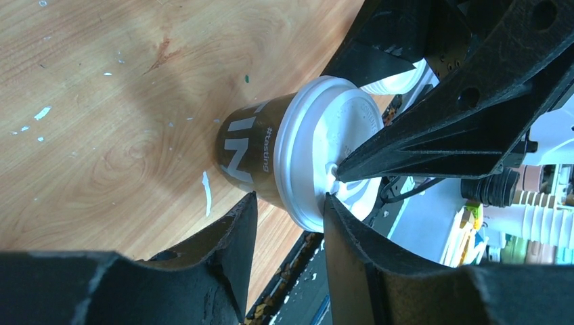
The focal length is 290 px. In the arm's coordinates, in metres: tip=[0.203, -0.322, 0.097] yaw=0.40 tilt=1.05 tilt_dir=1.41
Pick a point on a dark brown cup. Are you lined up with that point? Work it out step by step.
Dark brown cup: at (253, 152)
Where the gripper would land, going straight down: (289, 199)
Gap right in the image ≈ -0.002 m
Gap up in the image ≈ 0.023 m
Image right, in the arm's axes = (cos(yaw), sin(yaw)) = (cos(0.40), sin(0.40)) = (0.921, 0.389)
Image up, in the arm's axes = (-sin(yaw), cos(yaw)) = (-0.389, 0.921)
Move = gap right × image right + gap up × image up = -0.002 × (0.921, 0.389) + 0.023 × (-0.389, 0.921) = (-0.011, 0.020) m
Goal = tip + move = (0.203, -0.322) + (-0.011, 0.020) = (0.192, -0.302) m
Distance to move = √((-0.011)² + 0.020²) = 0.023 m
Lined up (within 0.02 m)? 0.023 ≥ 0.02, so no
